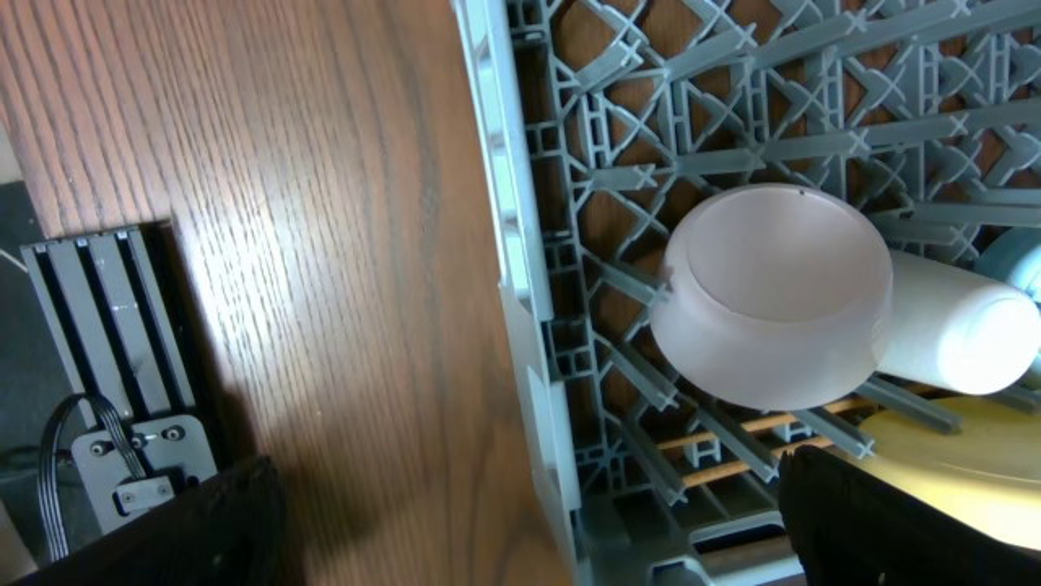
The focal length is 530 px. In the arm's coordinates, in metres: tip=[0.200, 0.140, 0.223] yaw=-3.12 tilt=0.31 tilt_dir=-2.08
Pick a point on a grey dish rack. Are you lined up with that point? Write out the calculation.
Grey dish rack: at (866, 103)
Going straight down, the gripper lands at: (461, 279)
Gap right in the picture ≈ 0.247 m
Gap up in the picture ≈ 0.109 m
Picture right, in the arm's axes = (cos(yaw), sin(yaw)) = (cos(-3.12), sin(-3.12)) = (-1.000, -0.022)
Picture up, in the arm's axes = (-sin(yaw), cos(yaw)) = (0.022, -1.000)
Move = gap right × picture right + gap up × picture up = 0.247 × (-1.000, -0.022) + 0.109 × (0.022, -1.000) = (-0.245, -0.114) m
Goal = tip + move = (0.200, 0.140) + (-0.245, -0.114) = (-0.045, 0.026) m
Length of the move = √((-0.245)² + (-0.114)²) = 0.270 m
Lined up (within 0.02 m)? 0.270 ≥ 0.02, so no
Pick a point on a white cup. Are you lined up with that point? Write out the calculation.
White cup: at (771, 319)
Going straight down, the gripper lands at: (461, 279)
Gap right in the picture ≈ 0.127 m
Gap up in the picture ≈ -0.001 m
Picture right, in the arm's axes = (cos(yaw), sin(yaw)) = (cos(-3.12), sin(-3.12)) = (-1.000, -0.022)
Picture up, in the arm's axes = (-sin(yaw), cos(yaw)) = (0.022, -1.000)
Move = gap right × picture right + gap up × picture up = 0.127 × (-1.000, -0.022) + (-0.001) × (0.022, -1.000) = (-0.127, -0.002) m
Goal = tip + move = (0.200, 0.140) + (-0.127, -0.002) = (0.073, 0.138) m
Length of the move = √((-0.127)² + (-0.002)²) = 0.127 m
Lined up (within 0.02 m)? 0.127 ≥ 0.02, so no
